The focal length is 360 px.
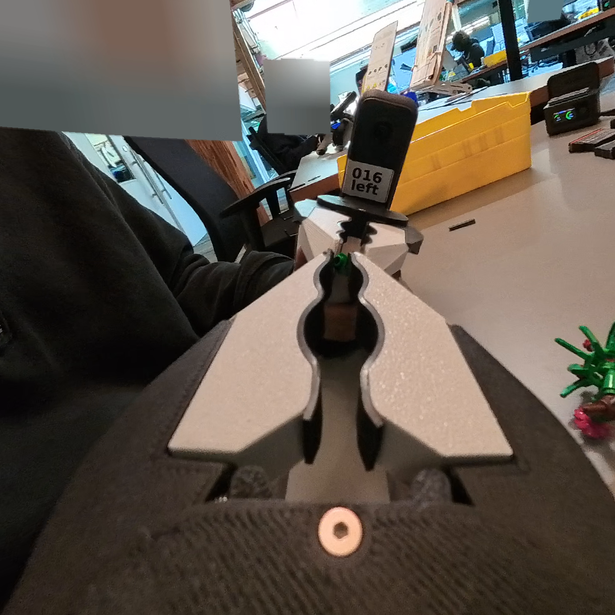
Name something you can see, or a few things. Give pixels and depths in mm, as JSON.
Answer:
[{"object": "yellow bin", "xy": [465, 146], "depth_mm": 469}]

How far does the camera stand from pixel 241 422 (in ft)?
0.236

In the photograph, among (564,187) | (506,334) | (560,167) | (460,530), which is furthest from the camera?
(560,167)

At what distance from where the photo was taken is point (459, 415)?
0.227 ft

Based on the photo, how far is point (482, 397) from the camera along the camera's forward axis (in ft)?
0.237

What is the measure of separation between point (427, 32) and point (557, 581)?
163.9 centimetres

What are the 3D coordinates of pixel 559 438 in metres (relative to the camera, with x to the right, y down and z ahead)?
(0.047, 0.024, 0.063)

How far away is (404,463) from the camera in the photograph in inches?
2.76

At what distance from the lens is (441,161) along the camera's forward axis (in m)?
0.483

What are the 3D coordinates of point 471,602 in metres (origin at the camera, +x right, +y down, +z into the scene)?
(0.020, 0.036, 0.044)

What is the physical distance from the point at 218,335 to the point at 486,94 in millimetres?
1305

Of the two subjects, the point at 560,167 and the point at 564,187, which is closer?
the point at 564,187

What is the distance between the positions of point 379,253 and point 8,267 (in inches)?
8.84

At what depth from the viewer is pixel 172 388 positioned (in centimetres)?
8.1

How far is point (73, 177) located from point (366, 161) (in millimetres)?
235

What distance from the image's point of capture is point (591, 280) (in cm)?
23.9

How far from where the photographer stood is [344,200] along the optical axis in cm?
28.1
